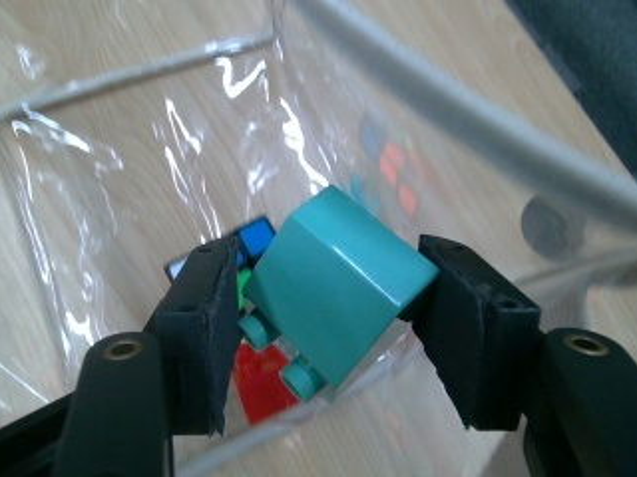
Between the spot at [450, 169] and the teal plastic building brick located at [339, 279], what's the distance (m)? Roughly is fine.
0.25 m
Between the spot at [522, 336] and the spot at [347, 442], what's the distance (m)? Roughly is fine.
0.20 m
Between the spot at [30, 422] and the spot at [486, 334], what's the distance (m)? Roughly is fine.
0.07 m
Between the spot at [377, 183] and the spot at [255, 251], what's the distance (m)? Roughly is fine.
0.12 m
